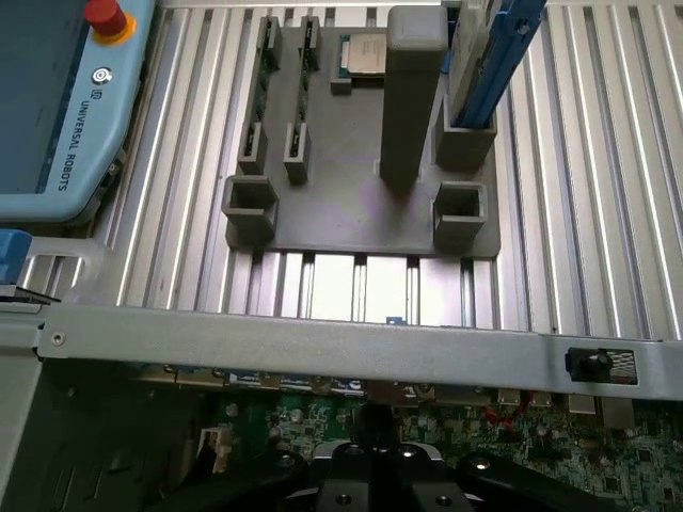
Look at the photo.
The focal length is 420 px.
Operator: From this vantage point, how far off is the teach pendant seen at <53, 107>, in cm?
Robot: About 33.3 centimeters
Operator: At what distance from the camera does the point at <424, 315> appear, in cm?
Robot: About 30.0 centimeters
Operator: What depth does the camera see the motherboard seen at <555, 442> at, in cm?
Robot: About 24.8 centimeters
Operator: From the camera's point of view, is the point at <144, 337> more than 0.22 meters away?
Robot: No
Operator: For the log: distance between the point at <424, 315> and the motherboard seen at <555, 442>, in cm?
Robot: About 11.1 centimeters
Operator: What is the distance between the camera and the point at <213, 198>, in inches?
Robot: About 13.3 inches
